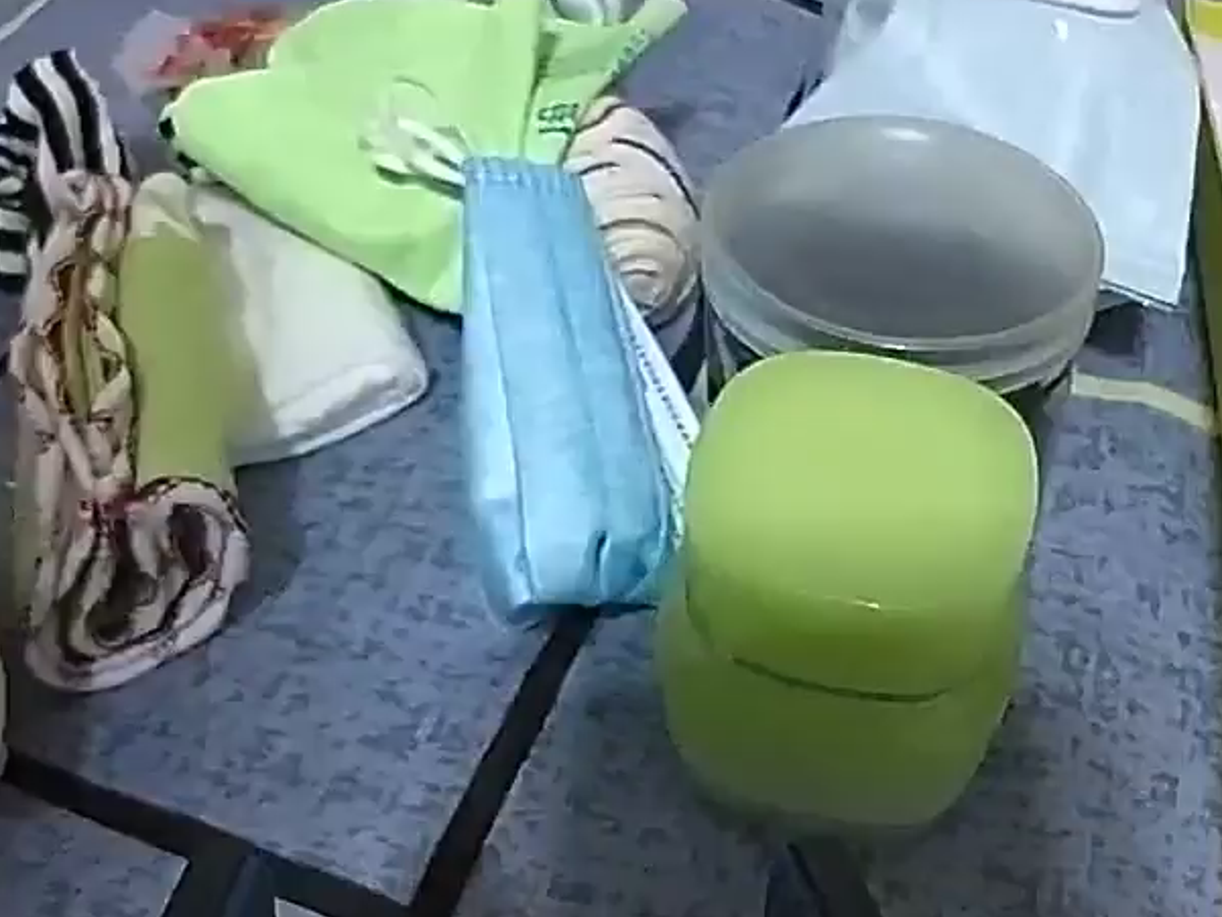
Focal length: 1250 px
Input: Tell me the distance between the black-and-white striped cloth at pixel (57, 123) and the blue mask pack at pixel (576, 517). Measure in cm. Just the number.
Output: 17.6
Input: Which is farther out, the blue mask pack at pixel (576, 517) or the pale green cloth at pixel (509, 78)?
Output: pale green cloth
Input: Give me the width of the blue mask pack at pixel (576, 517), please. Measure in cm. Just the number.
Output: 3.2
